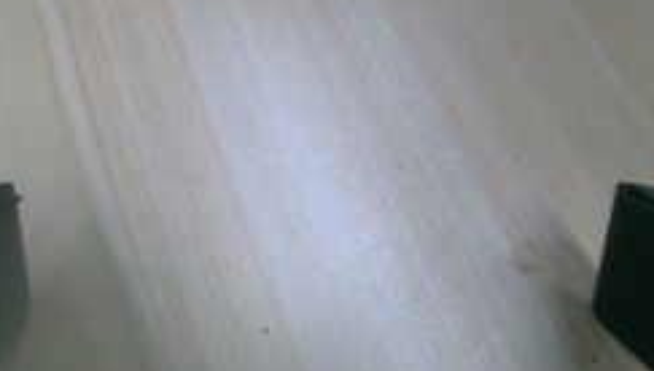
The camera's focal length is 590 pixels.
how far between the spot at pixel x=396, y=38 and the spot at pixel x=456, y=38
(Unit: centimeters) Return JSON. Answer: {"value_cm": 1.2}
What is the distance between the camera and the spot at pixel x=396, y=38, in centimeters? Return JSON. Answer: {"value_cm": 12.2}
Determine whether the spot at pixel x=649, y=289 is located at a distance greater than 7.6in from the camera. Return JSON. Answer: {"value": false}
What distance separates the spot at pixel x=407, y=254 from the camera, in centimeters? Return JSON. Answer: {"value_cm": 10.2}
